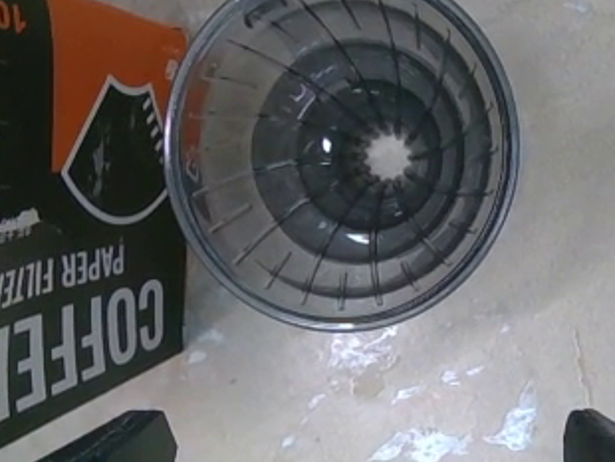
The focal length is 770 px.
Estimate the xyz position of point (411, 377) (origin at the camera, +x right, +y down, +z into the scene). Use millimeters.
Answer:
(42, 59, 307)

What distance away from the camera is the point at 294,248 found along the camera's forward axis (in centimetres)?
25.9

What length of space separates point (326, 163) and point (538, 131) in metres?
0.081

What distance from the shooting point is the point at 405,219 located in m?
0.268

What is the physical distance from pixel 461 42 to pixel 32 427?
16.8cm

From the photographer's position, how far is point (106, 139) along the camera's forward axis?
26.9 centimetres

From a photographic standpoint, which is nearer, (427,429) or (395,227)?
(395,227)

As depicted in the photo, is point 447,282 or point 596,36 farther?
point 596,36

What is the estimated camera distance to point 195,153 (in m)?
0.245

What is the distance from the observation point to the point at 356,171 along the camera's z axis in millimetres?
303

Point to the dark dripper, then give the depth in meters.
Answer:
[346, 145], 0.298 meters

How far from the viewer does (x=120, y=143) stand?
0.278m

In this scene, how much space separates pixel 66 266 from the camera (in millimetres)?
252

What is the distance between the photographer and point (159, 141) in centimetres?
30.5

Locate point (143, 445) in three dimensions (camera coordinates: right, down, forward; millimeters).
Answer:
(-28, 37, 133)

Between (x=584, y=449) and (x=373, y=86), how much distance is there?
0.174m

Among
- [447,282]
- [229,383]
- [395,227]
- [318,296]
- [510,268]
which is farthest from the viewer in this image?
[229,383]

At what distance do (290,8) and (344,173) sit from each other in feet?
0.250

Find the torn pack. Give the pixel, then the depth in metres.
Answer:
(56,274), 0.246 metres
